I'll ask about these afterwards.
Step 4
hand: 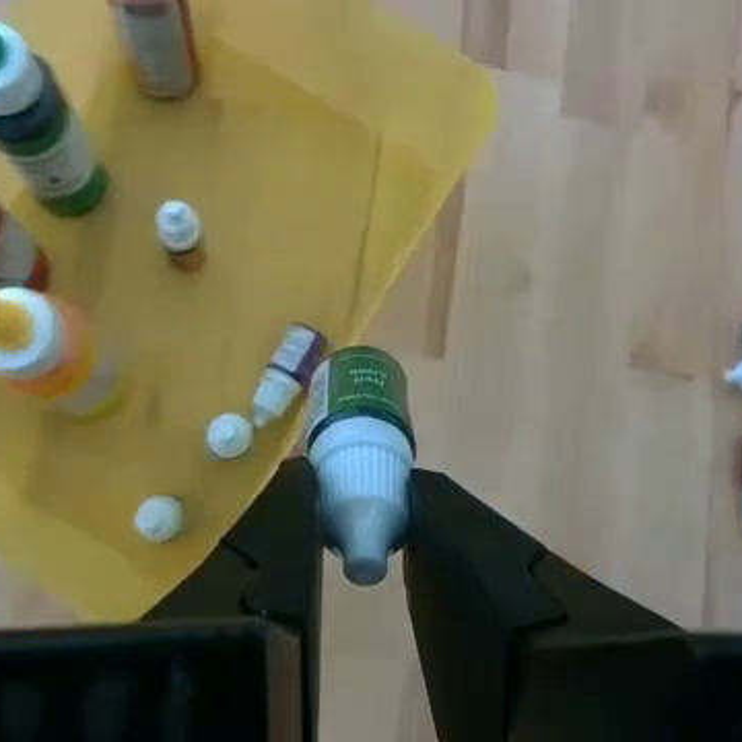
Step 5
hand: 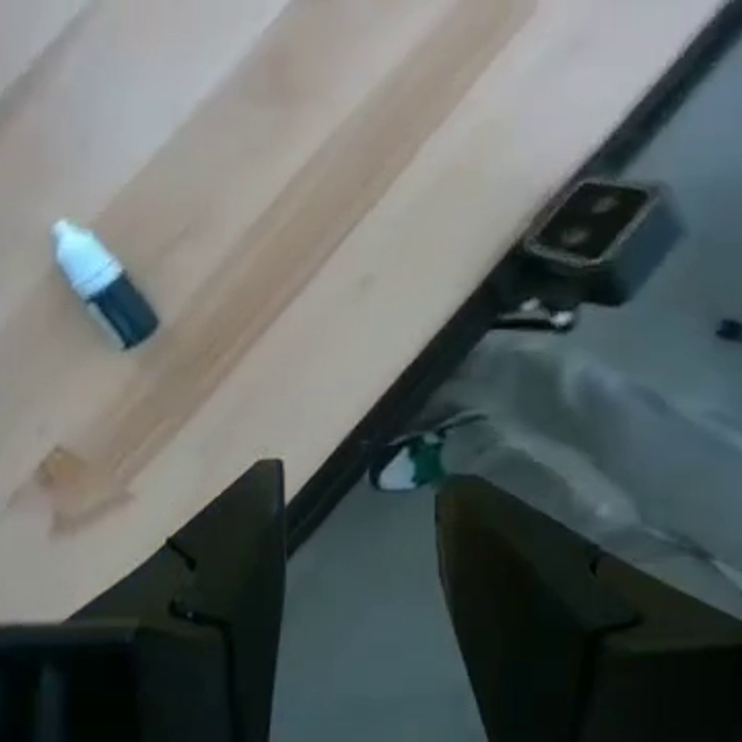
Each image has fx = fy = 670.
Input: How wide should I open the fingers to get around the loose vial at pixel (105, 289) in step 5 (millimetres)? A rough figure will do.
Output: 18 millimeters
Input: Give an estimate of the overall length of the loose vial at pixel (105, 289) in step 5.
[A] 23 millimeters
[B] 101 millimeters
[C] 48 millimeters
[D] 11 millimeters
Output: C
